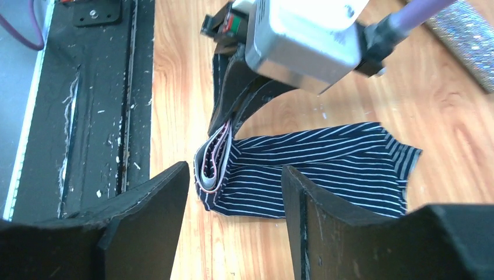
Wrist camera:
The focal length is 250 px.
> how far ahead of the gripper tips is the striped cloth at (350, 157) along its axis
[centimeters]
7.9 cm
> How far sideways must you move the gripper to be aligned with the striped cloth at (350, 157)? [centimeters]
right: 12.3 cm
